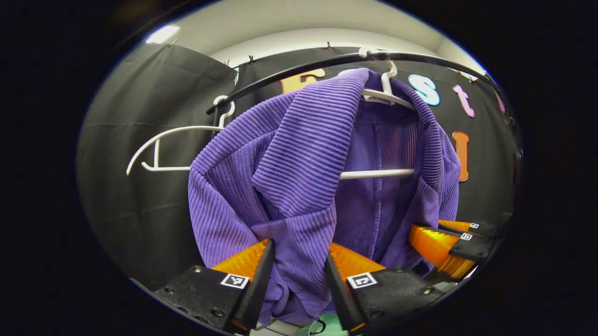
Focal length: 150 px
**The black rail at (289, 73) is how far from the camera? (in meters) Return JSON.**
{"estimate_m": 0.193}

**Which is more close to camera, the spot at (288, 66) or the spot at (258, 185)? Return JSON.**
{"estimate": "spot at (258, 185)"}

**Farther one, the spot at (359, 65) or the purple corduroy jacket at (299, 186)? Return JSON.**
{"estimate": "spot at (359, 65)"}

